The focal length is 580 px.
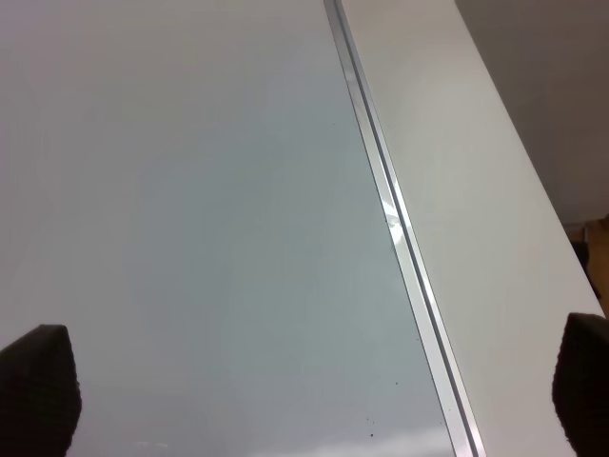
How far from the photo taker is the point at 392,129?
0.530m

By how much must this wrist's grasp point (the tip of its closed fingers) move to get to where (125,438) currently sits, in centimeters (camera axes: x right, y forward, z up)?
(-11.3, 23.8, -9.8)

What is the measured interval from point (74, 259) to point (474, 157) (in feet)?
1.113

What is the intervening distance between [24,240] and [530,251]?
1.267 ft

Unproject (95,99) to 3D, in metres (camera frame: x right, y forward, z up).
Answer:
(-0.196, 0.542, 0.120)

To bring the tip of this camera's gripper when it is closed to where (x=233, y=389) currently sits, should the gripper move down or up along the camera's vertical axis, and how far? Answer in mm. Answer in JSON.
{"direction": "down", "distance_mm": 74}

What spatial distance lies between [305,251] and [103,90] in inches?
10.36

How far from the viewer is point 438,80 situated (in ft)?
1.887

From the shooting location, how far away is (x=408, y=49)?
0.606 metres

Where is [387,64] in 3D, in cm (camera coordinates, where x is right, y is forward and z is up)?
(8.2, 58.8, 16.7)

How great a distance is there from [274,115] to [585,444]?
457mm

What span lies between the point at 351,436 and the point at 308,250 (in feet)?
0.466

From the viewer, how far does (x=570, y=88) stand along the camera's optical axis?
3.337 ft

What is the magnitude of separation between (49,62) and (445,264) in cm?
42.6

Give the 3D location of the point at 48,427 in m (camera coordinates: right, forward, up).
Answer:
(-0.047, 0.107, -0.036)

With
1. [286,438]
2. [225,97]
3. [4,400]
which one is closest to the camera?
[4,400]

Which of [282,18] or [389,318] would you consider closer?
[389,318]

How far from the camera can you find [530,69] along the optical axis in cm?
97.0

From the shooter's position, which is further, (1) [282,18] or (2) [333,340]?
(1) [282,18]

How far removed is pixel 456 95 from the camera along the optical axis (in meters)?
0.562

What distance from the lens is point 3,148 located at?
500 mm

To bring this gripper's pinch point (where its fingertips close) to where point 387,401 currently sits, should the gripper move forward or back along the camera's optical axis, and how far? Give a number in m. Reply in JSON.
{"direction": "forward", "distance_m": 0.255}

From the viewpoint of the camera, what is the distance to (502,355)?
394 mm

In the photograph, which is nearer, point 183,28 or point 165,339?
point 165,339

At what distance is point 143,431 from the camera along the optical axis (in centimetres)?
36.0

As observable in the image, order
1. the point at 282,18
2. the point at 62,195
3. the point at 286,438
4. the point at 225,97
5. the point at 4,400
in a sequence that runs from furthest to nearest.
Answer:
1. the point at 282,18
2. the point at 225,97
3. the point at 62,195
4. the point at 286,438
5. the point at 4,400

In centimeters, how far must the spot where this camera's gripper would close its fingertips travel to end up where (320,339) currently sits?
28.4
